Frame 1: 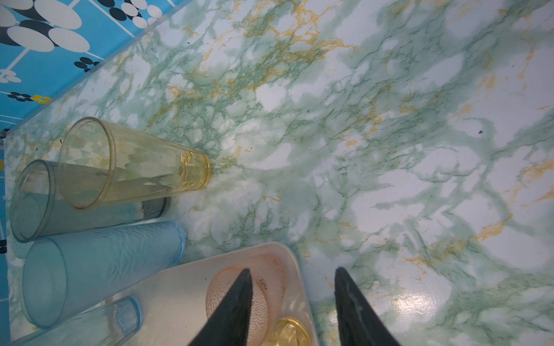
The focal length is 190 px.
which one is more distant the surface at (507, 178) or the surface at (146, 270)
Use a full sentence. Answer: Looking at the surface at (507, 178) and the surface at (146, 270), the one further back is the surface at (146, 270).
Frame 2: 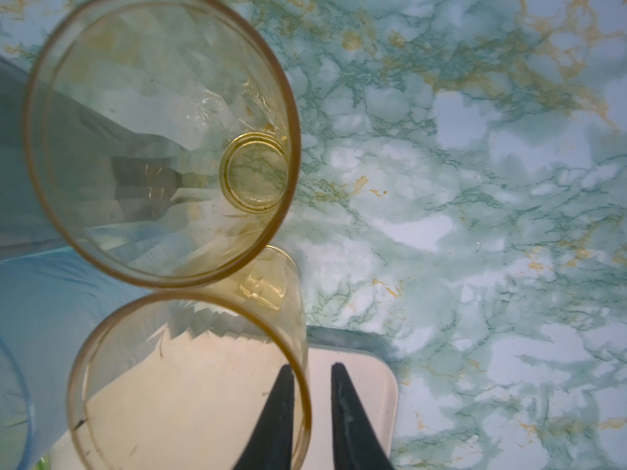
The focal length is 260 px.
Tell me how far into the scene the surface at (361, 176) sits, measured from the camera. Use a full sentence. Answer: The camera is separated from the surface at (361, 176) by 8.5 in.
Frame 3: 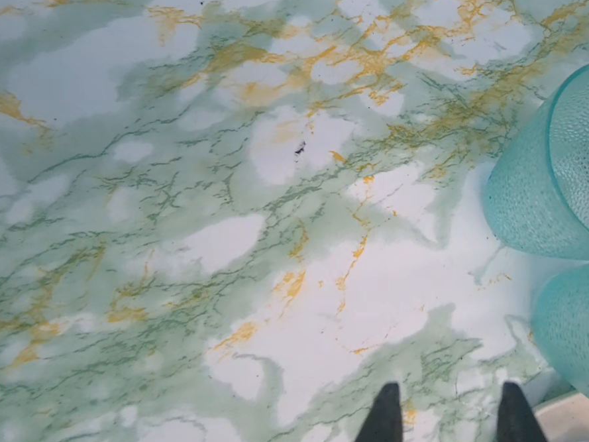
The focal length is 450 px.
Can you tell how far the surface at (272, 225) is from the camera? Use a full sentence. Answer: The surface at (272, 225) has a depth from the camera of 10.6 in.
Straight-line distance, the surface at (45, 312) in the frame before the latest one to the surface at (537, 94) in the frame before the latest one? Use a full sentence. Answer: Taking depth into account, the surface at (45, 312) in the frame before the latest one and the surface at (537, 94) in the frame before the latest one are 12.8 in apart.
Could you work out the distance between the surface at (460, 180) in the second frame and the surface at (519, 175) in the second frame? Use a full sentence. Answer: From the surface at (460, 180) in the second frame to the surface at (519, 175) in the second frame it is 1.8 in.
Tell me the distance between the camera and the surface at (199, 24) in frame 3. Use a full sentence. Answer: Measured from the camera, the surface at (199, 24) in frame 3 is 11.2 in away.
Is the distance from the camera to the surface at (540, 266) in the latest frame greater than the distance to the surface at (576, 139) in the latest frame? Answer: Yes.
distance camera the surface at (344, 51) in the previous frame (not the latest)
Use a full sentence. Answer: The z-distance from the camera to the surface at (344, 51) in the previous frame (not the latest) is 7.9 in.
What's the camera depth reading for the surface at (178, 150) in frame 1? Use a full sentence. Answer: From where the picture was taken, the surface at (178, 150) in frame 1 is about 9.9 in away.
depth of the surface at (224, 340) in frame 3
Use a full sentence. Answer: Seen from the camera, the surface at (224, 340) in frame 3 lies at a depth of 10.5 in.
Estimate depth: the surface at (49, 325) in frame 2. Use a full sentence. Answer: Measured from the camera, the surface at (49, 325) in frame 2 is 3.9 in away.
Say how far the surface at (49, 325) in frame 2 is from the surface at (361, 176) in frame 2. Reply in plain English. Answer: Straight-line distance, the surface at (49, 325) in frame 2 to the surface at (361, 176) in frame 2: 7.8 in.
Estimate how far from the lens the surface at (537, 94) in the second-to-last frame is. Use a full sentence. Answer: The depth at the surface at (537, 94) in the second-to-last frame is 8.1 in.
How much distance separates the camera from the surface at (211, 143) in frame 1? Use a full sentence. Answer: The surface at (211, 143) in frame 1 lies at roughly 12.2 in from the camera.
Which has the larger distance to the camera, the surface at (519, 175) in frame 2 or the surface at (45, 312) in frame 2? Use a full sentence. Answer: Ranking the surface at (519, 175) in frame 2 and the surface at (45, 312) in frame 2 by depth, the farther comes out as the surface at (519, 175) in frame 2.
